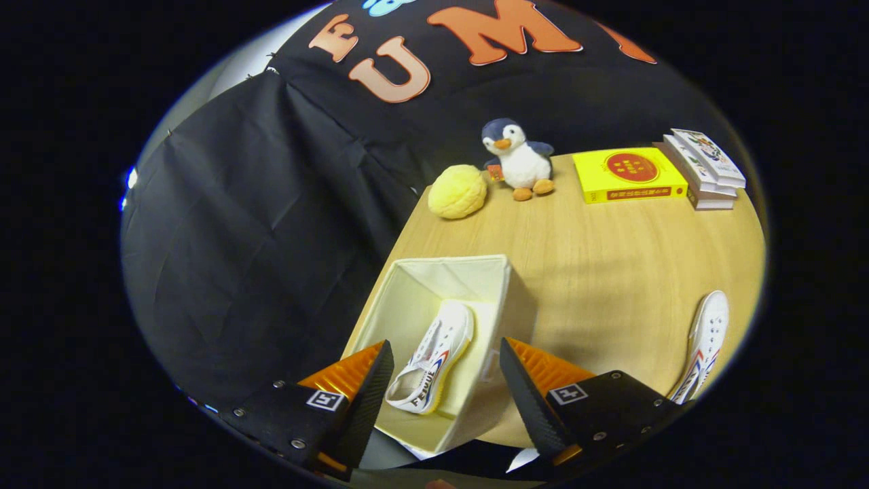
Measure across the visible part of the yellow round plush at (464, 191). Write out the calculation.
Actual span ≈ 14.3 cm
Opposite edges: (430, 191), (486, 191)
Apparent span = 486 − 430 = 56 px
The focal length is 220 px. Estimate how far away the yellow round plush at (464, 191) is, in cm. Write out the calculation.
Distance = focal length × actual span ÷ apparent span = 220 × 14.3 ÷ 56 = 56.2 cm
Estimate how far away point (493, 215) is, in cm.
53.0
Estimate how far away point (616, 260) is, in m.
0.295
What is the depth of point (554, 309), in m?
0.317
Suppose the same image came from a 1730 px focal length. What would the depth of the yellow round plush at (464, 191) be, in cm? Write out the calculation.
Distance = focal length × actual span ÷ apparent span = 1730 × 14.3 ÷ 56 = 441.8 cm
